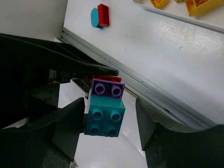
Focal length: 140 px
The breadth of the teal brick located at x=105, y=117 is about 3 cm.
The distance from the camera to the teal brick located at x=105, y=117 is 12 cm.
